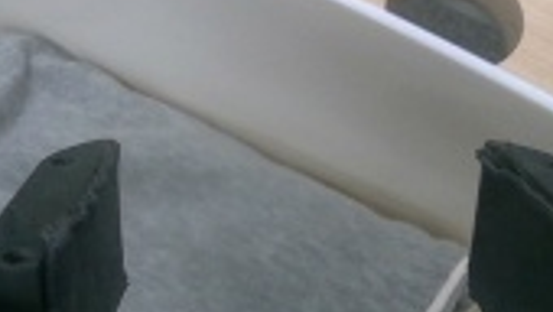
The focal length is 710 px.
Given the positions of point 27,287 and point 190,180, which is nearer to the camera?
point 27,287

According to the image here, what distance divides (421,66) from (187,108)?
75 millimetres

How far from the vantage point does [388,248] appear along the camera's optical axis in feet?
0.535

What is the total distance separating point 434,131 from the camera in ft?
0.518

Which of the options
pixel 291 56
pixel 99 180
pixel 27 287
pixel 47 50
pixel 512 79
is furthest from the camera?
pixel 47 50

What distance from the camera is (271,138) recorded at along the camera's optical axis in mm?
189

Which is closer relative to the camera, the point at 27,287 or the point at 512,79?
the point at 27,287

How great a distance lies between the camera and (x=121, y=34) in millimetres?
192

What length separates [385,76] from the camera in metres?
0.153

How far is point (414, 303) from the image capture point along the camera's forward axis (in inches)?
6.13

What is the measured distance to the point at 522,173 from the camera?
3.62 inches

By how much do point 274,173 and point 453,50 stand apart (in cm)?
5.6

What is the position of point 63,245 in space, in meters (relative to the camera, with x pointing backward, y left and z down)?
(-0.073, 0.022, 0.009)

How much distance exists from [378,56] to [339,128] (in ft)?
0.100

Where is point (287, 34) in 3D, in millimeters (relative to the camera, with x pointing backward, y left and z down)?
(-159, -2, -27)

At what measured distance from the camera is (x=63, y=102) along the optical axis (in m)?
0.196

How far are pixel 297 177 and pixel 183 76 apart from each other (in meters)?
0.043

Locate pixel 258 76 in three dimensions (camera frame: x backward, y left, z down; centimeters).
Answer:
(-17.7, 0.5, -2.0)

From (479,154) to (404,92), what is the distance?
0.181 feet

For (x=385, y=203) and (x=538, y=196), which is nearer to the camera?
(x=538, y=196)

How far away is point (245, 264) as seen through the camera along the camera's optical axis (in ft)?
0.539

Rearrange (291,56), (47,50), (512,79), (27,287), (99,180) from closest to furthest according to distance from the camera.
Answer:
(27,287)
(99,180)
(512,79)
(291,56)
(47,50)

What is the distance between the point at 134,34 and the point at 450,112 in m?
0.087
